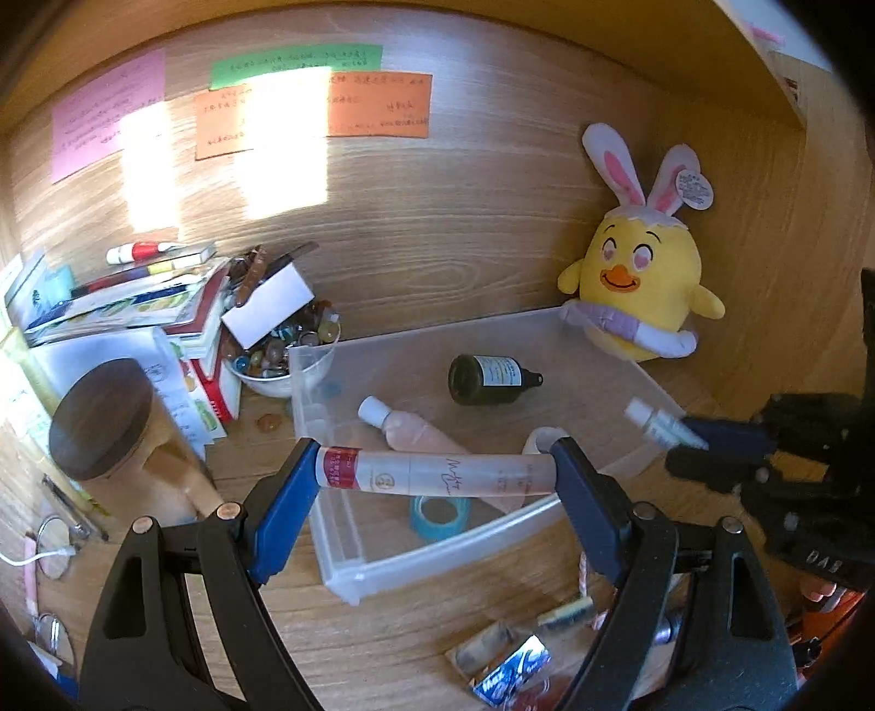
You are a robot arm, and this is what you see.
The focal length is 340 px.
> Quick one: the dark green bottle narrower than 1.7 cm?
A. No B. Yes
A. No
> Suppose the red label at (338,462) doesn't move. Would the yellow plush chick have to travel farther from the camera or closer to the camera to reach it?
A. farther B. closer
B. closer
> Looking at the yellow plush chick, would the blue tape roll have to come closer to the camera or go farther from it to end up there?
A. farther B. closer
A. farther
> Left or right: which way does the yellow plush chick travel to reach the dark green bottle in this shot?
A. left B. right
A. left
